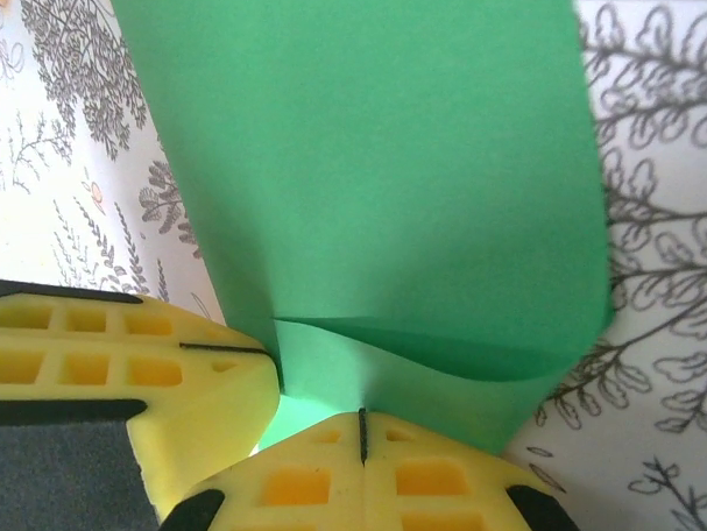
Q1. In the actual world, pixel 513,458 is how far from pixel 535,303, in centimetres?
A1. 2.8 cm

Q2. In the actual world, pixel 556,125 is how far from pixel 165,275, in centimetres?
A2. 12.3 cm

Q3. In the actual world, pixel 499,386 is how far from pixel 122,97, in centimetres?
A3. 12.1 cm

